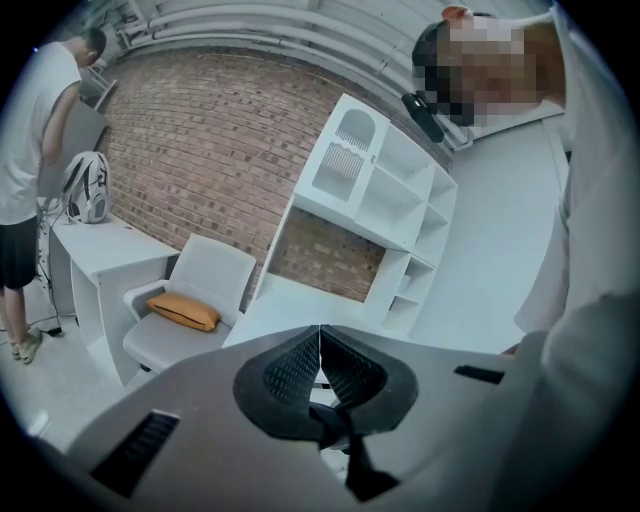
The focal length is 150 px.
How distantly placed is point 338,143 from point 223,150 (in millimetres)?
709

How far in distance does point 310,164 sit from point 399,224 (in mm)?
656

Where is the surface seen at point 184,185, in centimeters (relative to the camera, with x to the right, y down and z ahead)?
(-83.8, -42.5, 70.8)

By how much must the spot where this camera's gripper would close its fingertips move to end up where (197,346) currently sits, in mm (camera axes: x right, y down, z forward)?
(-562, 371, 403)

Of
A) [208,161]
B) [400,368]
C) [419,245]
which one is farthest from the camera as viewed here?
[419,245]

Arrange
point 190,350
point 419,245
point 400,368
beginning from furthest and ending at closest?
point 419,245
point 190,350
point 400,368

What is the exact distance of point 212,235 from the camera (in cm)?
79.6

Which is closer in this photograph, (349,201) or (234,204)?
(349,201)

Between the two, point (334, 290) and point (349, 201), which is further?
point (334, 290)

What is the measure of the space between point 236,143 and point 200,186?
34.6 centimetres

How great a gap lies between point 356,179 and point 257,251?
0.672 metres

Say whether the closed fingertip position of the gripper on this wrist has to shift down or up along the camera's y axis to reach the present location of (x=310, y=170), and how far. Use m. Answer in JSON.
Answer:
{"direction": "up", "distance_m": 0.399}

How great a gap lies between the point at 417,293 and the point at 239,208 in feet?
4.039

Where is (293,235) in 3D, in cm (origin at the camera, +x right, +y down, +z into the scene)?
(-15.6, -11.0, 90.4)

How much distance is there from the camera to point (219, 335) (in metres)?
0.645

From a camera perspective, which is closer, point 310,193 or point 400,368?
point 400,368

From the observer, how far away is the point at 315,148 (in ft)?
1.878

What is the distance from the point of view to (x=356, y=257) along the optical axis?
101.9 centimetres

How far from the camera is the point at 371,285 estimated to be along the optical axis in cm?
107.4

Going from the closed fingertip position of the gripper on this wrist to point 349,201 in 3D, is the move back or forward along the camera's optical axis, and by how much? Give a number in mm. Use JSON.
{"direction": "forward", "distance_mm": 525}

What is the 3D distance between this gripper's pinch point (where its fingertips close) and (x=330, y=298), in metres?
0.832

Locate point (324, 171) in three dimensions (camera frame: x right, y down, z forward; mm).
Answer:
(23, -358, 610)

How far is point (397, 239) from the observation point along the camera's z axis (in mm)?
866

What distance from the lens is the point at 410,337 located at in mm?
899

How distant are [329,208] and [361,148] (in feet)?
1.153

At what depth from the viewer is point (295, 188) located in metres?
0.579

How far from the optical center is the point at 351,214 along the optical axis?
64.3cm
